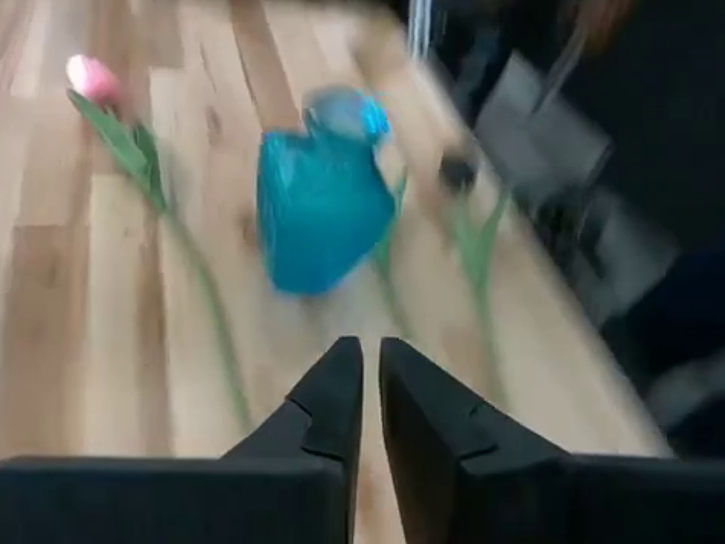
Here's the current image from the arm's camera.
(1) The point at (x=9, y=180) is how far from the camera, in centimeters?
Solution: 31.9 centimeters from the camera.
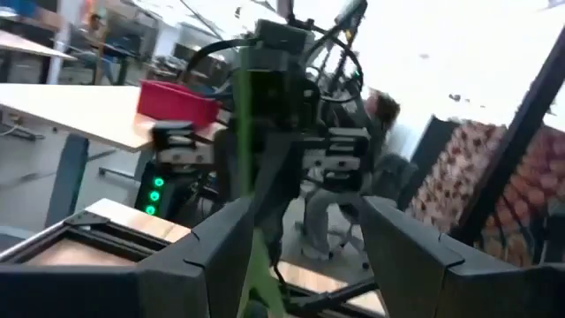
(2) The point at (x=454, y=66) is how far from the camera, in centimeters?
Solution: 359.0 centimeters from the camera.
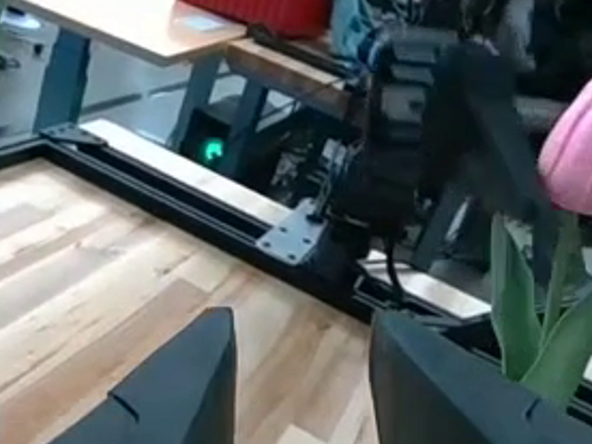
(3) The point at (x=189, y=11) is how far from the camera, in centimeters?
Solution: 197.7 centimeters from the camera.
